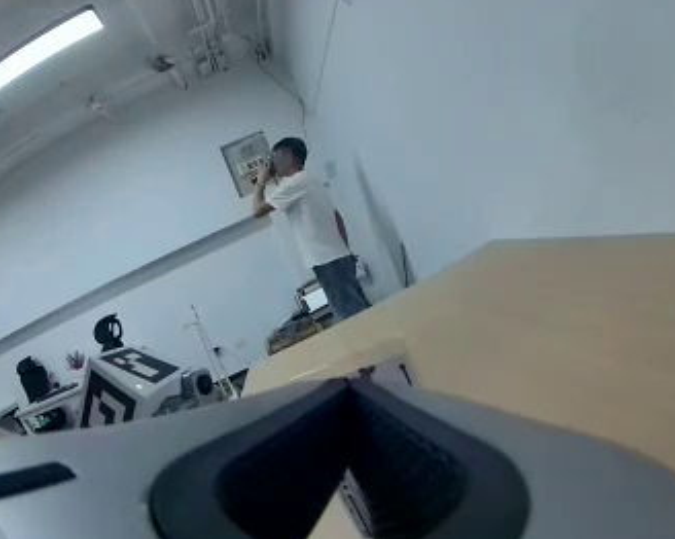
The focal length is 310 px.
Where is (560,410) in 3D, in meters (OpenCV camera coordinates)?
(0.256, 0.170, 0.303)

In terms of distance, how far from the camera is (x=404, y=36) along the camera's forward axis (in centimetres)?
95.6

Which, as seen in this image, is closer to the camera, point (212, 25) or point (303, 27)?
point (303, 27)

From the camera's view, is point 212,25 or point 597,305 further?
point 212,25

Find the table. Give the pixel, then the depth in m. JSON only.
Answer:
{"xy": [628, 330], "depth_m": 0.342}

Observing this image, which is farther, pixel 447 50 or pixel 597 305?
pixel 447 50

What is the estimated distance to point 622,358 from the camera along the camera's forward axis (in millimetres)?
309

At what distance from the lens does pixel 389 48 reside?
42.46 inches

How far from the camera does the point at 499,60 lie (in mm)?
670

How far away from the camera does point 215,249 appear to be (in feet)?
9.51

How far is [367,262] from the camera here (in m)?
3.06

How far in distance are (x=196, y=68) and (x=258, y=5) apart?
91.7 centimetres

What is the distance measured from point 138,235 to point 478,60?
309.3 centimetres

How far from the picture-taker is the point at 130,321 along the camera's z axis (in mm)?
2847

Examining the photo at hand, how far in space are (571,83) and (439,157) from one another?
676mm

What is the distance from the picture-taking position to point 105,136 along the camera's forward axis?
2.52 m

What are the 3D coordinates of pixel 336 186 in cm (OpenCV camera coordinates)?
(-1.1, -79.0, 286.7)

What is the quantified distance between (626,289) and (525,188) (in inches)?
20.16
